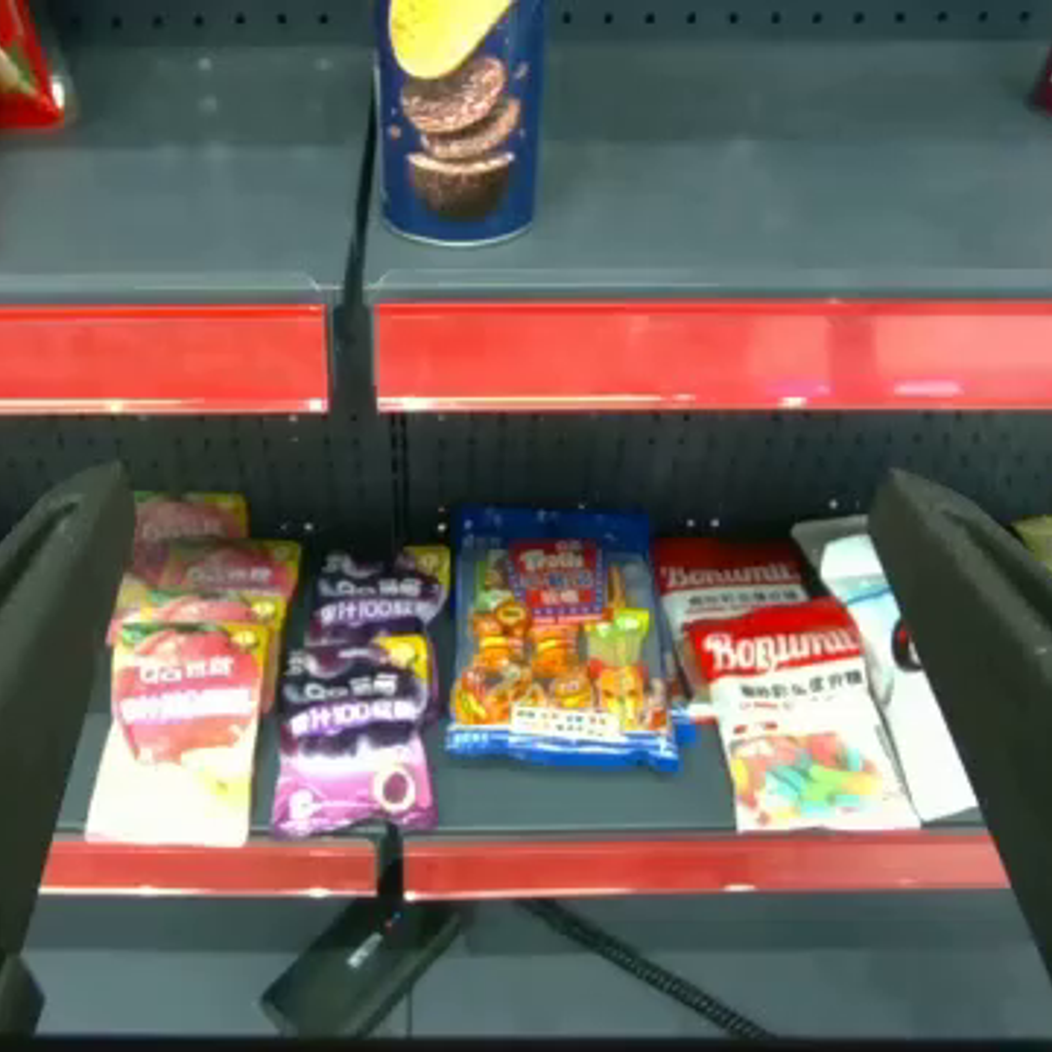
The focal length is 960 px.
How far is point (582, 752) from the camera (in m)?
0.657
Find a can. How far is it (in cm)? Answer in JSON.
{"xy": [460, 45], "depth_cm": 32.9}
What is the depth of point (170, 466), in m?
0.785
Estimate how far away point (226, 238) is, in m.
0.386
